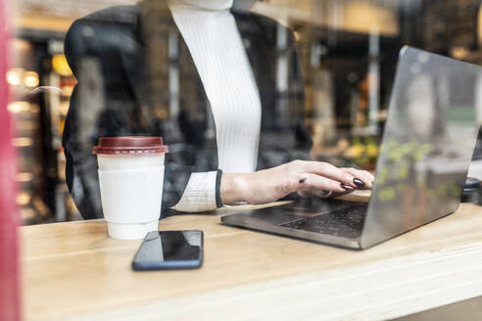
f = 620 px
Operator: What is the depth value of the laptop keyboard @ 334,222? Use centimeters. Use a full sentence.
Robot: The distance from the camera to the laptop keyboard @ 334,222 is 80.5 cm.
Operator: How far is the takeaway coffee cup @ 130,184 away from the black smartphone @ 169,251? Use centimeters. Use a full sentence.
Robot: The takeaway coffee cup @ 130,184 and the black smartphone @ 169,251 sit about 10.9 cm from each other.
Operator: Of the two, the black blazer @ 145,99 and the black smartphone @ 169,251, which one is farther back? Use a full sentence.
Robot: As for the black blazer @ 145,99 and the black smartphone @ 169,251, the farther away is the black blazer.
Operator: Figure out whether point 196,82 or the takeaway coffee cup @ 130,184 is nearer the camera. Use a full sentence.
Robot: Comparing the takeaway coffee cup @ 130,184 with point 196,82, the nearer to the camera is the takeaway coffee cup @ 130,184.
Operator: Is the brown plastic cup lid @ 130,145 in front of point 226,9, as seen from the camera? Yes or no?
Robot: Yes
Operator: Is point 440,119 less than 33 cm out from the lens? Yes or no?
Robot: No
